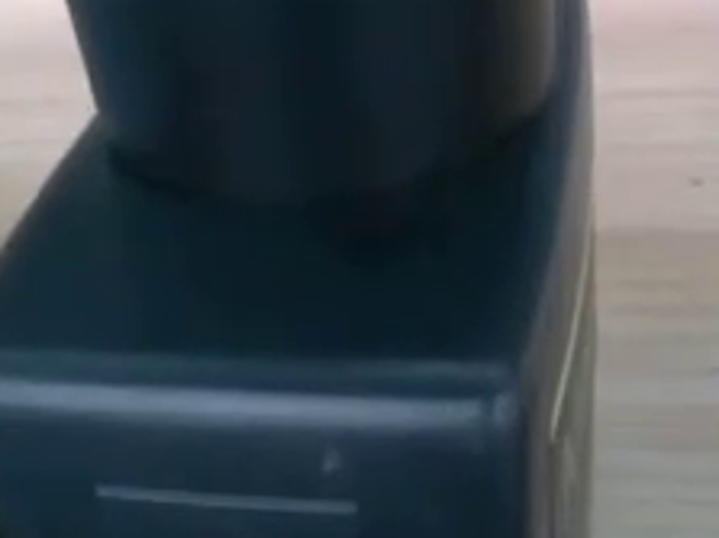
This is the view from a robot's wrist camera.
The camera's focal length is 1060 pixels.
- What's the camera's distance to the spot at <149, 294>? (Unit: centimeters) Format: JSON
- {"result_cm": 6}
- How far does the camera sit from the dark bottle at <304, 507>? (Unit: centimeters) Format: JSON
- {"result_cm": 6}
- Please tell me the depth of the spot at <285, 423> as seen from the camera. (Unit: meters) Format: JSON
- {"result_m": 0.05}
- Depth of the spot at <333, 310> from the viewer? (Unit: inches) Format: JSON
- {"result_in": 2}
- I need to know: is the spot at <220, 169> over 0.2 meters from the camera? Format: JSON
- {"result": false}
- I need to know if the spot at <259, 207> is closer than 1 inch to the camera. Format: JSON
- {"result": false}
